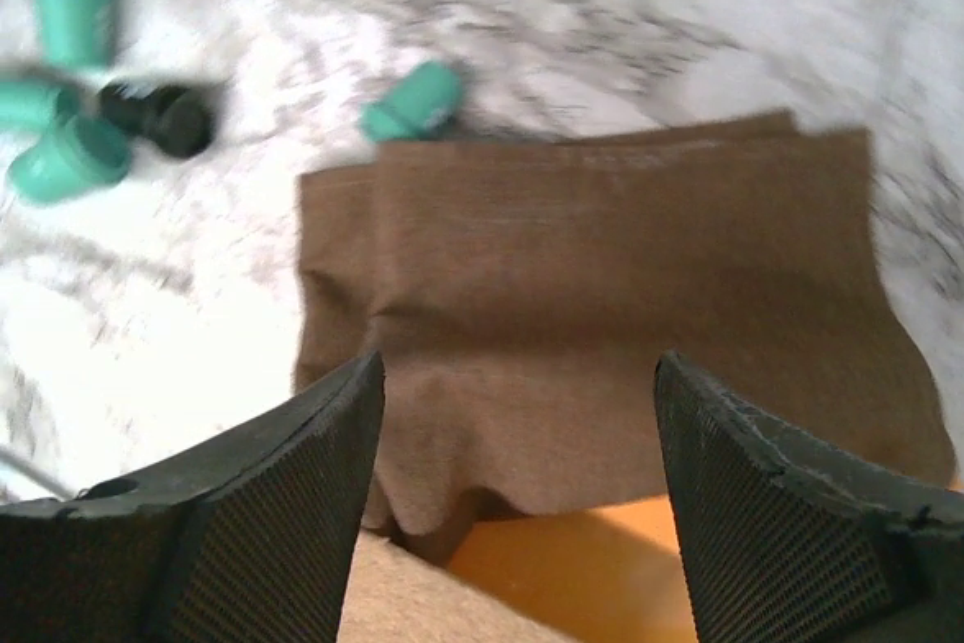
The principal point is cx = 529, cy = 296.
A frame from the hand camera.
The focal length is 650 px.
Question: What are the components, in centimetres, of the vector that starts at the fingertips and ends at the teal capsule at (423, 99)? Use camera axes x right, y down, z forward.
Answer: (-4.1, -10.6, 13.9)

